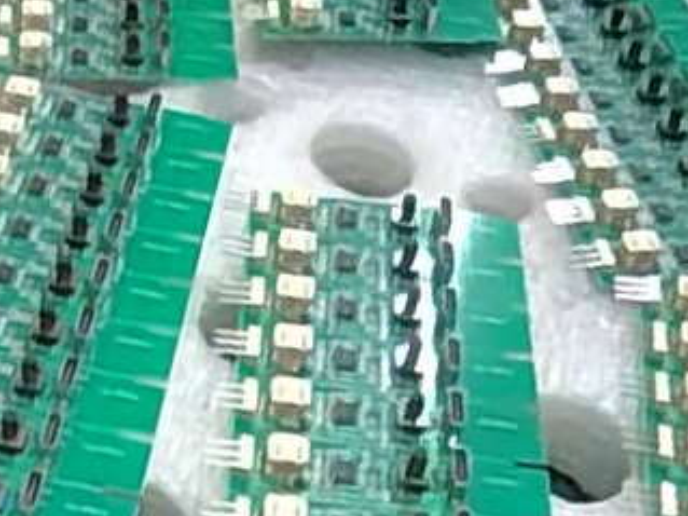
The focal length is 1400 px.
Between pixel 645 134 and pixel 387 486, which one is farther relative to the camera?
pixel 645 134

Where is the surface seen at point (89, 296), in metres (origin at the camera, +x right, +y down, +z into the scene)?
(-0.054, 0.008, 0.295)

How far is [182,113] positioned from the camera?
0.344 metres

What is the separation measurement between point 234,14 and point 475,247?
9.8 cm

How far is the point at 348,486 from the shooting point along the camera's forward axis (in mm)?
273

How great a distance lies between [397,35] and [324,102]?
0.027 m

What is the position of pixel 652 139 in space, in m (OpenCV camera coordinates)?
(0.076, -0.030, 0.354)

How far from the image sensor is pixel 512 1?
1.265 ft

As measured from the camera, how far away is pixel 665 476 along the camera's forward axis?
0.923 feet

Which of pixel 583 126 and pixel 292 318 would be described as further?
pixel 583 126

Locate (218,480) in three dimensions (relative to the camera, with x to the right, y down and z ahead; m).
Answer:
(-0.024, 0.043, 0.269)

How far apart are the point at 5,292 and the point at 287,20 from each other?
4.40 inches

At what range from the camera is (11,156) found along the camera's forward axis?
0.322 meters

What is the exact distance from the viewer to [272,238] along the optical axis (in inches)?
12.23

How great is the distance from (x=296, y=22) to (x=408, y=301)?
93mm

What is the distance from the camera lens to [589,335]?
31.1 cm

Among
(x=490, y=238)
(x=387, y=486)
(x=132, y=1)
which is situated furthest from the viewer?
(x=132, y=1)

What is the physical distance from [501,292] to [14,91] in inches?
4.99

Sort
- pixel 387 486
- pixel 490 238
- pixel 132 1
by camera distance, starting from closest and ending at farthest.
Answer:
1. pixel 387 486
2. pixel 490 238
3. pixel 132 1

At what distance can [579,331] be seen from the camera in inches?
12.30

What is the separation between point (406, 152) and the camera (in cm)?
34.7

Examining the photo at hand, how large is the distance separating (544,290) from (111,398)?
10.2 centimetres

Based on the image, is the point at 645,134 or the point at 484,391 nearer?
the point at 484,391
